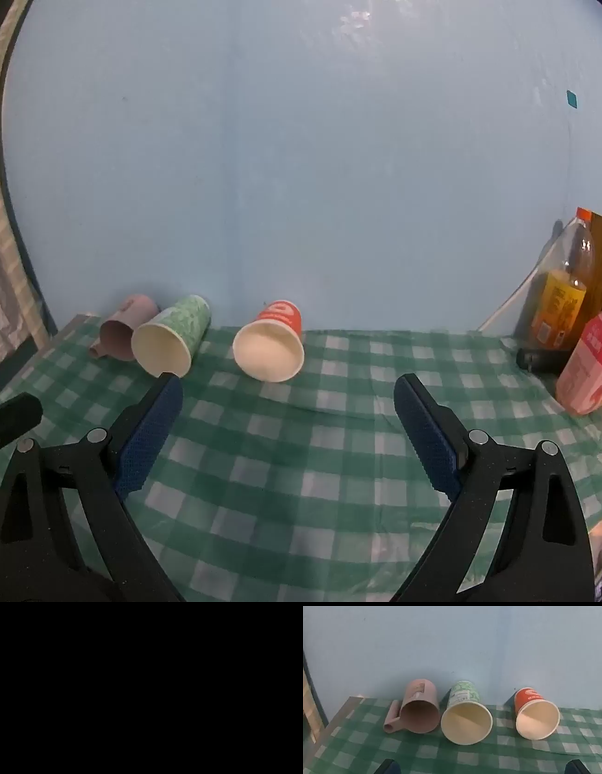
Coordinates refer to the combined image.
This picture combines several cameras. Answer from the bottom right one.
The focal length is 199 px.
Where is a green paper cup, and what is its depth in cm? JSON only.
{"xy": [466, 718], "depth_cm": 35.1}
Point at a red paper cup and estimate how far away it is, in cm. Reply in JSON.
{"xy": [536, 715], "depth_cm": 37.9}
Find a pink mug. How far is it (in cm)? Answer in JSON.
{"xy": [418, 708], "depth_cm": 37.8}
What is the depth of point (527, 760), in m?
0.334
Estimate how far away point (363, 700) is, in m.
0.409
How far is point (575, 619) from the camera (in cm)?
37.5
